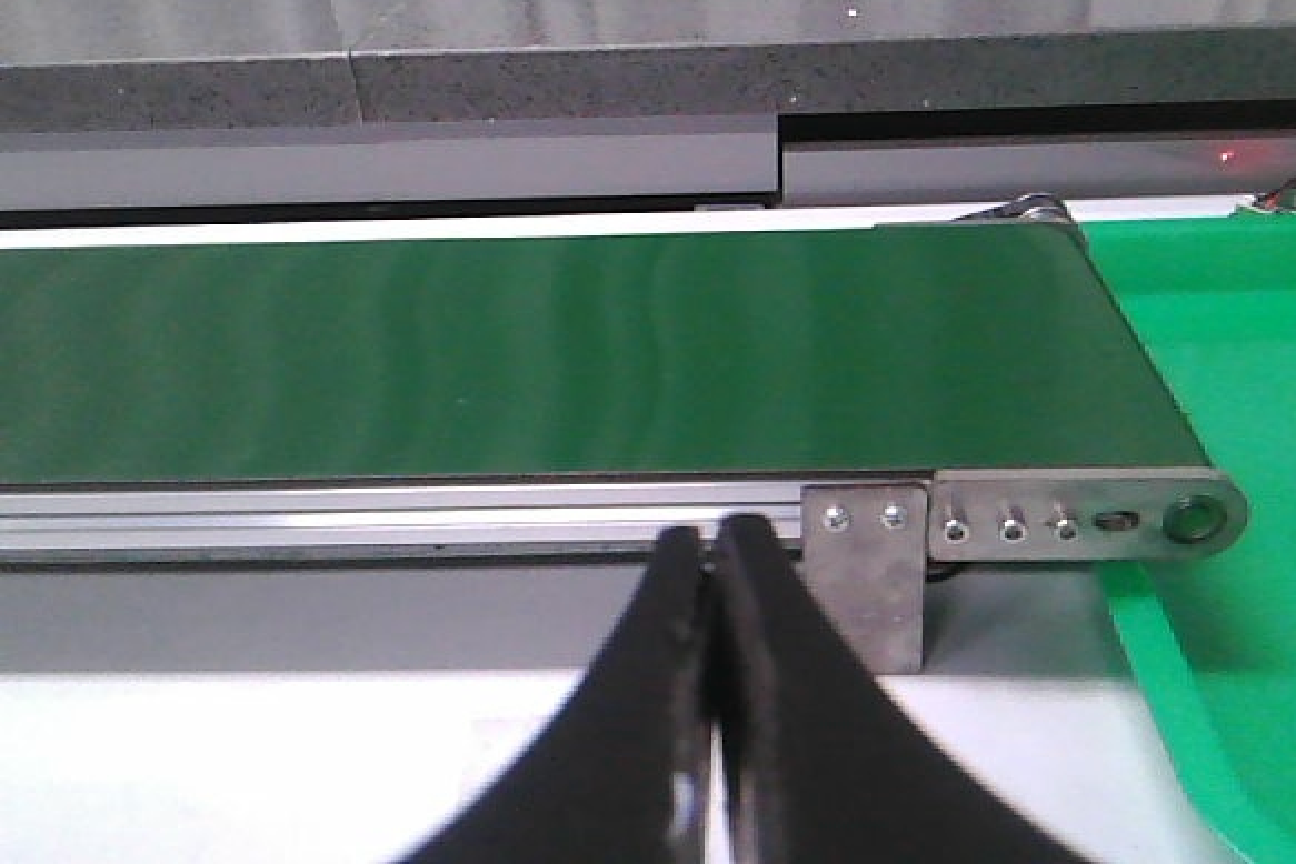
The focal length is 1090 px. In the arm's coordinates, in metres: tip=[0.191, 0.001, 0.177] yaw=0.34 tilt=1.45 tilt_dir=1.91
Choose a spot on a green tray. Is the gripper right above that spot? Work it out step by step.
Green tray: pixel (1290, 534)
Going straight down, the gripper lands: below the picture
Gap right in the picture: about 0.181 m
Gap up in the picture: about 0.197 m
Picture right, in the arm's axes = (cos(yaw), sin(yaw)) = (cos(0.34), sin(0.34)) = (0.943, 0.333)
Picture up, in the arm's axes = (-sin(yaw), cos(yaw)) = (-0.333, 0.943)
Move = gap right * picture right + gap up * picture up = 0.181 * (0.943, 0.333) + 0.197 * (-0.333, 0.943) = (0.105, 0.246) m
Target = tip + move = (0.191, 0.001) + (0.105, 0.246) = (0.296, 0.247) m
Length of the move = sqrt(0.105^2 + 0.246^2) = 0.267 m
Lined up (within 0.02 m)? 0.267 >= 0.02, so no
